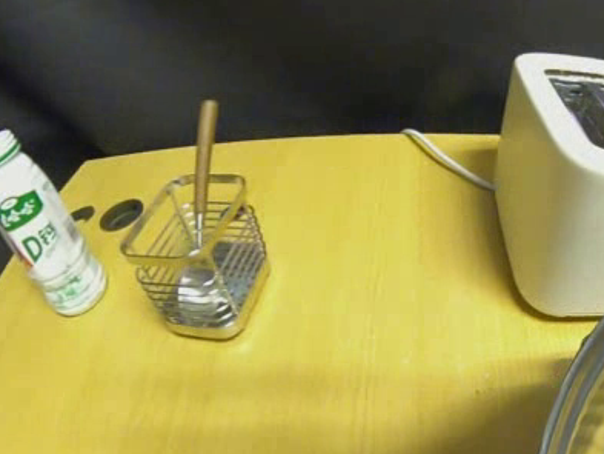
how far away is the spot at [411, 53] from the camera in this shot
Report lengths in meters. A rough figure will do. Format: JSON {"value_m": 0.61}
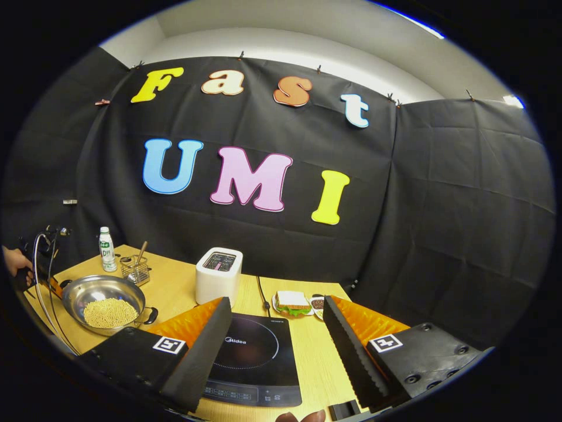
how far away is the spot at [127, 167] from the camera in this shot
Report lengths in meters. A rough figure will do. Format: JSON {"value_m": 0.73}
